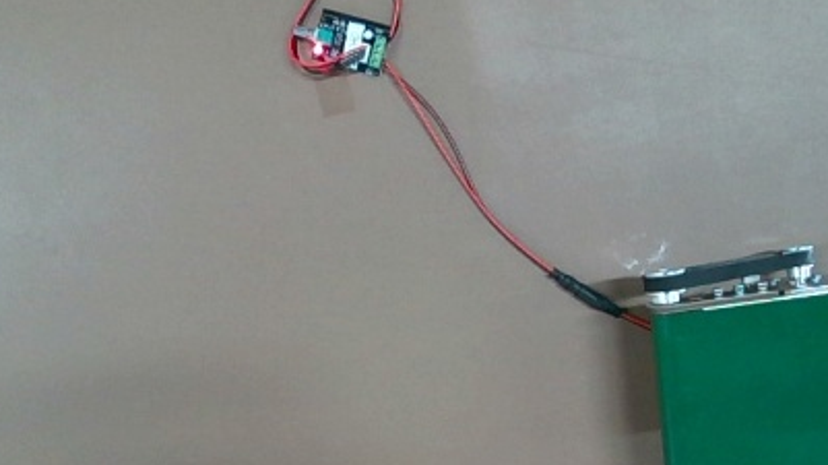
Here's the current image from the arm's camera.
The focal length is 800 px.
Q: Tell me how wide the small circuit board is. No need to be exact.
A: 5 centimeters
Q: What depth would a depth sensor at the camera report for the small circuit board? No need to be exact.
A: 55 centimeters
